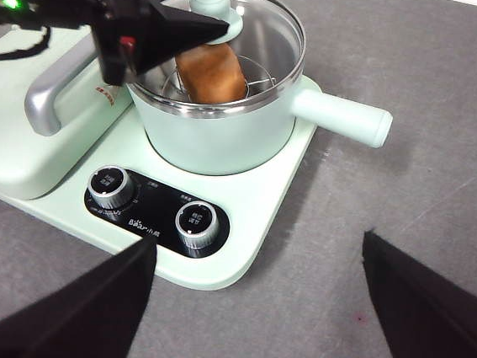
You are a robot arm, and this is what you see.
From the wrist camera, does the orange-brown potato at (210,71) show up left or right of the gripper?
left
what's the forward distance to the orange-brown potato at (210,71) from the fingertips along the gripper's axis
In cm, please.
~21.5 cm
